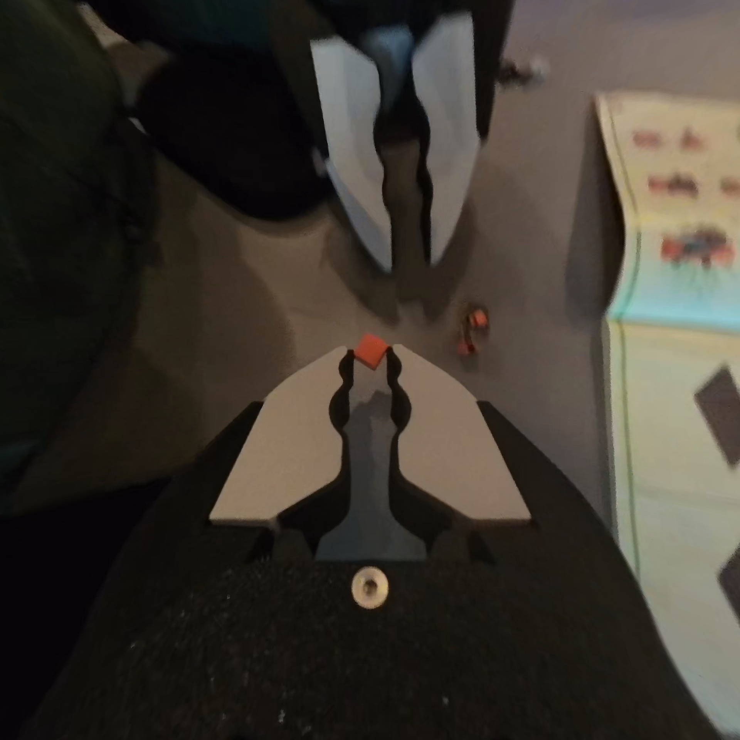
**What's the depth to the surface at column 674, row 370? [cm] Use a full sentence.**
Looking through the camera, the surface at column 674, row 370 is about 18.1 cm away.

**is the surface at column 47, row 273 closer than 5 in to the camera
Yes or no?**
No.

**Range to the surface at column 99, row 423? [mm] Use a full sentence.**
Looking through the camera, the surface at column 99, row 423 is about 193 mm away.

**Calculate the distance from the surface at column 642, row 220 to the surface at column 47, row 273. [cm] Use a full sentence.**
The surface at column 642, row 220 and the surface at column 47, row 273 sit about 34.3 cm from each other.

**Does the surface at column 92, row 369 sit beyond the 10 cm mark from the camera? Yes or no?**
Yes.

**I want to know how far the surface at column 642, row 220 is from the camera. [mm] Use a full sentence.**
In camera coordinates, the surface at column 642, row 220 has a depth of 184 mm.

